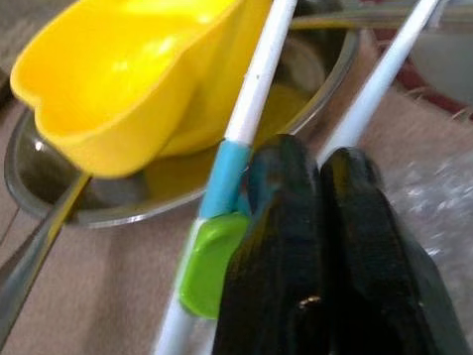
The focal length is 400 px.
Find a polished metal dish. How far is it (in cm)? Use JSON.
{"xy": [317, 58], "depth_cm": 17.7}
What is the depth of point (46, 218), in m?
0.14
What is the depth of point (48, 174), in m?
0.17
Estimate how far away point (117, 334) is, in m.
0.14
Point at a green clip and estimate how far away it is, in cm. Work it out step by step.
Pixel: (220, 234)
Endpoints: (194, 313), (227, 214)
Size in pixels = sqrt((227 - 194)^2 + (313 - 214)^2) = 104 px
Actual size: about 2.5 cm
Depth = focal length * actual size / size in pixels = 400 * 2.5 / 104 = 9.6 cm
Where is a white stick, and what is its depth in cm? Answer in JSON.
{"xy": [412, 28], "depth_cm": 15.4}
